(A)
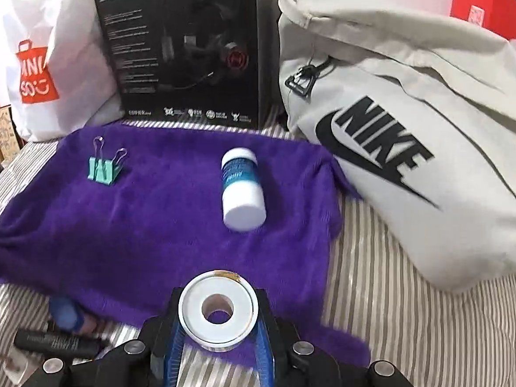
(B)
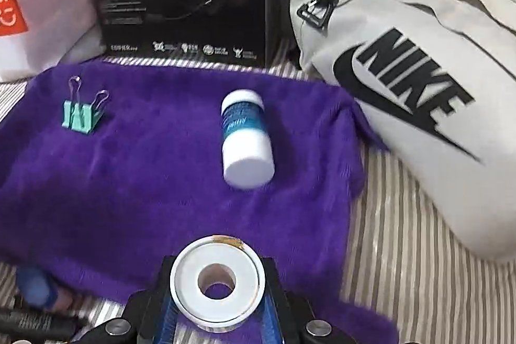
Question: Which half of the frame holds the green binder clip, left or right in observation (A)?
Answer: left

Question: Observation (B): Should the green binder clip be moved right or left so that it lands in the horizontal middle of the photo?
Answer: right

